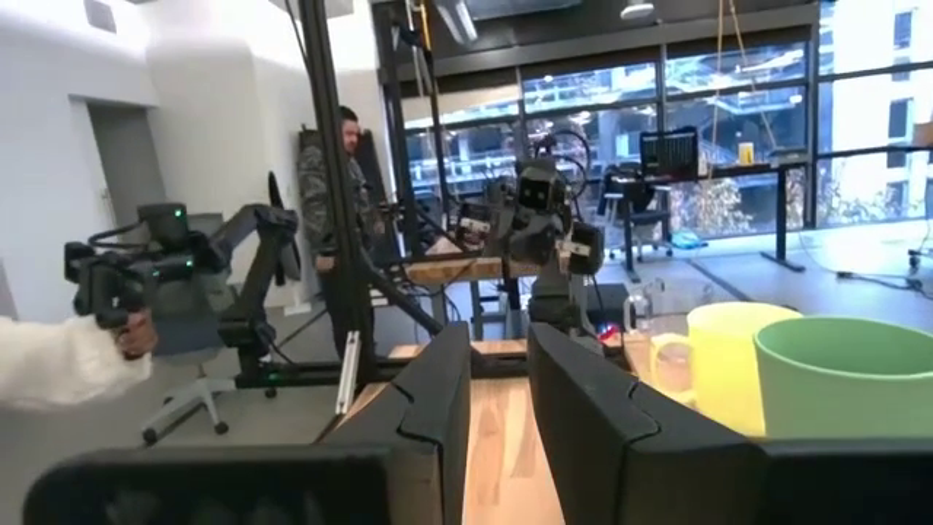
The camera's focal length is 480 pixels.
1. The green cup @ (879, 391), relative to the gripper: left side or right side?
right
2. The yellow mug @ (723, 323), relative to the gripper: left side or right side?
right
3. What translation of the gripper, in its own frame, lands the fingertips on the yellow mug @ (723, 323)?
right by 20.1 centimeters; down by 12.8 centimeters; forward by 24.7 centimeters
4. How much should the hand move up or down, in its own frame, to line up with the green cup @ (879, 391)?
down by 7.7 centimeters
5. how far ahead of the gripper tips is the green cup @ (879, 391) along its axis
8.6 centimeters
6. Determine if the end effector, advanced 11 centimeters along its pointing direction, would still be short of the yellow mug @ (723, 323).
yes
